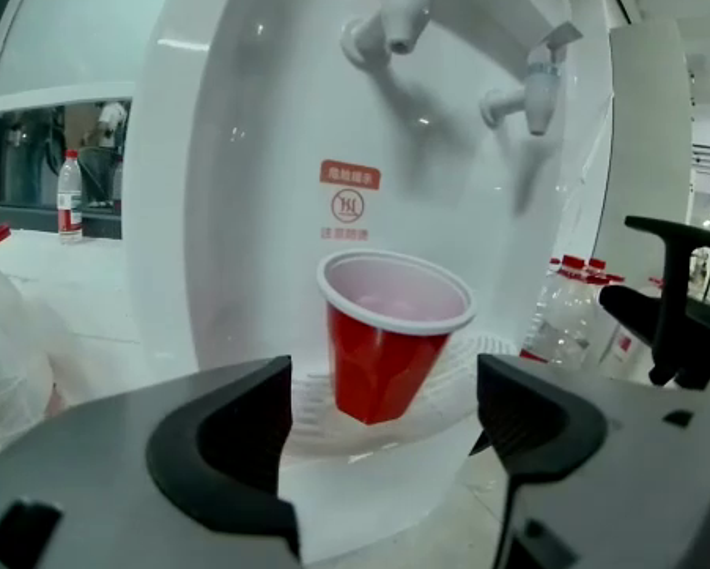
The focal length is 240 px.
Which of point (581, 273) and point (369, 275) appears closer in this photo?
point (369, 275)

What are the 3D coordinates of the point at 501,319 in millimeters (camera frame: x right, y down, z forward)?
(141, 38, 208)

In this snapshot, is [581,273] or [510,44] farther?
[581,273]

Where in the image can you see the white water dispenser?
[251, 155]

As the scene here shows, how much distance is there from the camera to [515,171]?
157mm

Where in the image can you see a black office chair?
(691, 301)

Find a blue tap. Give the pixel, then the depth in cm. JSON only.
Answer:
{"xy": [539, 89], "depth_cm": 8.6}

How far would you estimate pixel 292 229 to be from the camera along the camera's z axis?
0.12m

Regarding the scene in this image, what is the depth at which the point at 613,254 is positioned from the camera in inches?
29.45

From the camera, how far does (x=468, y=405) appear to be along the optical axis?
143 mm

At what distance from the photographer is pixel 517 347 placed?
213 mm

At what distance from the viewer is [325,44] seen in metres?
0.08

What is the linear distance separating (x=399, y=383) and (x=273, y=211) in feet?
0.32

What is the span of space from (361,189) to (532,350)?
0.77 metres

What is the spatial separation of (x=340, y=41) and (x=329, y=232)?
104 mm

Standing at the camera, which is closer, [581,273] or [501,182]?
[501,182]

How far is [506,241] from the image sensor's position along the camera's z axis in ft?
0.60

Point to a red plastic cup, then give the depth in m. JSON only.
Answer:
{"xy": [391, 352], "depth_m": 0.088}

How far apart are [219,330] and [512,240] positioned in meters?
0.23

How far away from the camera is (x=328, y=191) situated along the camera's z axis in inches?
4.59

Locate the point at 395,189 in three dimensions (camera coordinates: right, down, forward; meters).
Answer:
(0.023, -0.055, 0.129)
